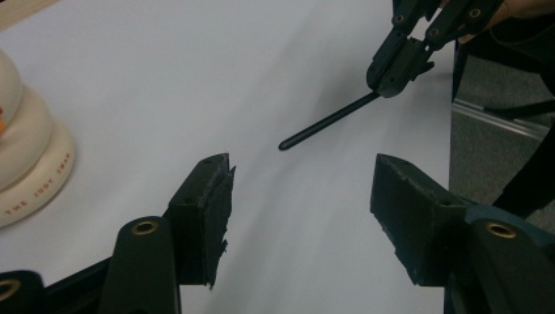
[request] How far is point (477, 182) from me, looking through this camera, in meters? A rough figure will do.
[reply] 1.09 m.
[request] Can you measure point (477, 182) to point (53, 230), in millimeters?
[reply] 1289 mm.
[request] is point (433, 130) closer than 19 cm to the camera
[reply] No.
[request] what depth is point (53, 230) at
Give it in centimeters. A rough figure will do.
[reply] 20 cm.
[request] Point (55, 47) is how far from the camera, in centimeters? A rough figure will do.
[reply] 31 cm.
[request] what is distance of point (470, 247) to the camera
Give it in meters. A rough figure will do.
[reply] 0.06 m.
